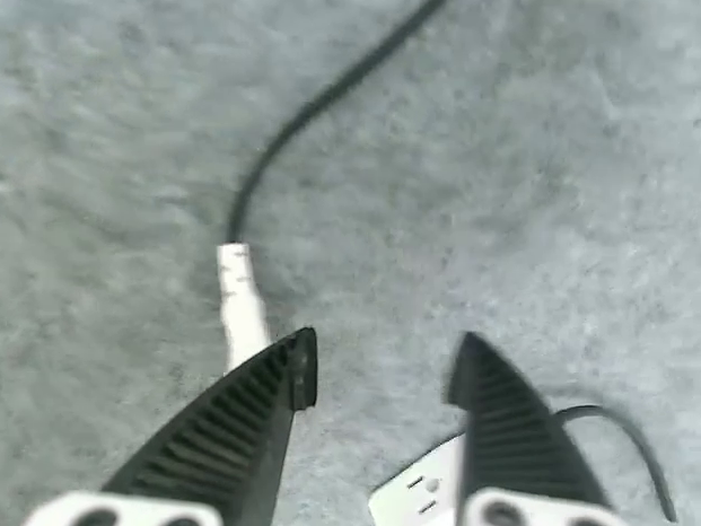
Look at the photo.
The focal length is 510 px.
the spot at (134, 510)–the plug seen at (239, 298) distance (cm): 8.9
the plug seen at (239, 298) z distance from camera (cm): 15.8
the spot at (539, 175) camera distance (cm): 17.0
front-most of the spot at (478, 285), the spot at (134, 510): spot at (134, 510)
farther target (the spot at (390, 15), the spot at (146, 431)): spot at (146, 431)
distance camera to the spot at (627, 193) (cm): 17.8
lens-to-spot at (50, 397) distance (cm): 15.8
